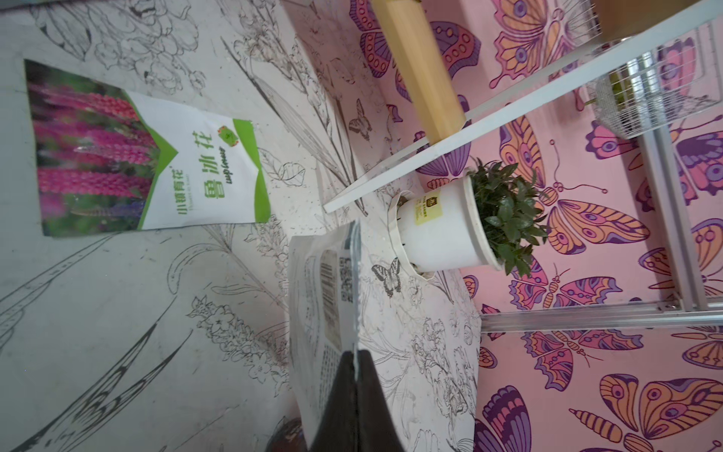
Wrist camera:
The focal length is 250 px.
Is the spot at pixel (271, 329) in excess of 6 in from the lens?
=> yes
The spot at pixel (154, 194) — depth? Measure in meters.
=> around 0.185 m
